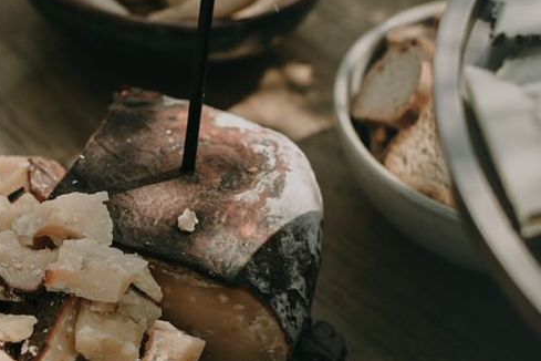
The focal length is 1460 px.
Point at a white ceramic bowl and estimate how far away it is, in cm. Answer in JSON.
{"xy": [378, 178], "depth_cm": 80.4}
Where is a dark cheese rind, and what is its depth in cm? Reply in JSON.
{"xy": [220, 194], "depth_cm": 73.5}
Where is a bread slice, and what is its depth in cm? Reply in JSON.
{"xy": [422, 160], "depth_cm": 81.3}
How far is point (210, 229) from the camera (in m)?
0.720
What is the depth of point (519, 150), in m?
0.610
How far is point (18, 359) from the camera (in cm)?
68.7
